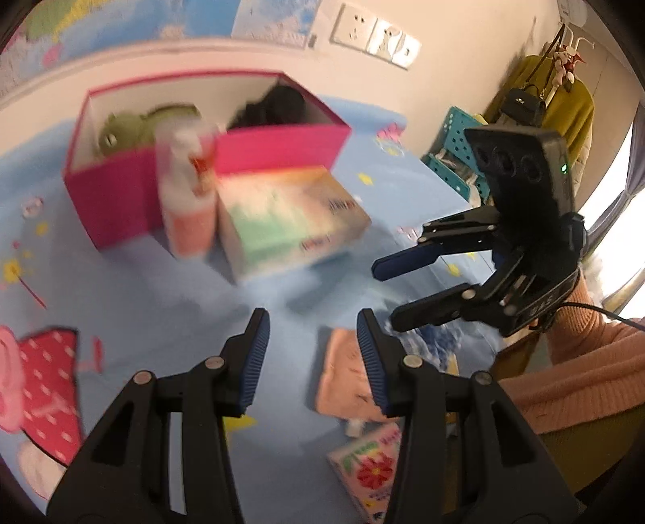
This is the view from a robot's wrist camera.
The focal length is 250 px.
Prompt: Please verify whether the lens is less than 310 mm from the open pink box at (258, 149). (yes/no)
Response: Yes.

Prompt: What's the distance from my viewpoint to the blue gingham scrunchie at (440, 339) in millimetres? No need to be exact.
Response: Roughly 215 mm.

Prompt: Quick sanity check: the peach pack at (343, 375) more than 90 mm out from the camera? (yes/no)
Response: Yes.

Prompt: If I'm looking through this camera, how far away is the green plush at (125, 129) in millimetres? No need to be exact.
Response: Roughly 190 mm.

